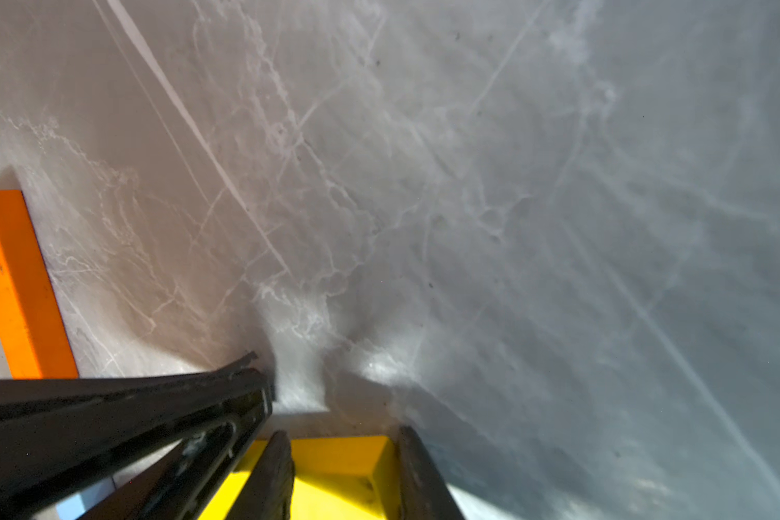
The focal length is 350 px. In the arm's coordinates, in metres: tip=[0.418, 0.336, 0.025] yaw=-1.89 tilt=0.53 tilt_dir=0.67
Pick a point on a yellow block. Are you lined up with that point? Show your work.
Yellow block: at (344, 485)
Where the gripper would land: (348, 449)
Error right in the picture ≈ 0.002 m
Error up in the picture ≈ -0.005 m
Picture right, in the arm's axes = (cos(yaw), sin(yaw)) = (cos(-1.89), sin(-1.89)) = (-0.314, -0.949)
Picture up, in the arm's axes = (-sin(yaw), cos(yaw)) = (0.949, -0.314)
Move = error right · picture right + error up · picture up = 0.002 · (-0.314, -0.949) + (-0.005) · (0.949, -0.314) = (-0.005, 0.000) m
New position = tip + move = (0.418, 0.336) + (-0.005, 0.000) = (0.413, 0.336) m
Length of the move = √((-0.005)² + 0.000²) = 0.005 m
Lined up (within 0.02 m)? 0.005 < 0.02, so yes
